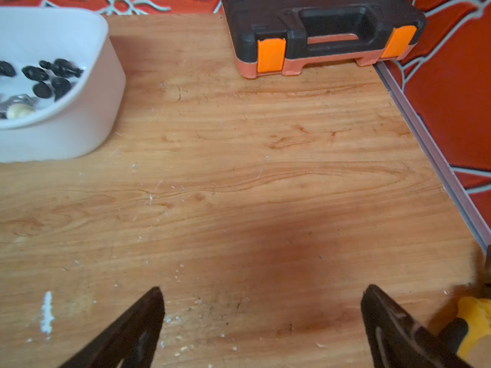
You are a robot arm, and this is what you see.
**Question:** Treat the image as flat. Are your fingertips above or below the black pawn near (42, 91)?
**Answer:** below

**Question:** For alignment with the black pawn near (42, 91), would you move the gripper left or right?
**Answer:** left

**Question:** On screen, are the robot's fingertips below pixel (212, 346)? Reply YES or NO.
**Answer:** NO

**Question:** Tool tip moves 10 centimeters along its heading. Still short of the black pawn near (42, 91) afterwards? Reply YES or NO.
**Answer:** YES

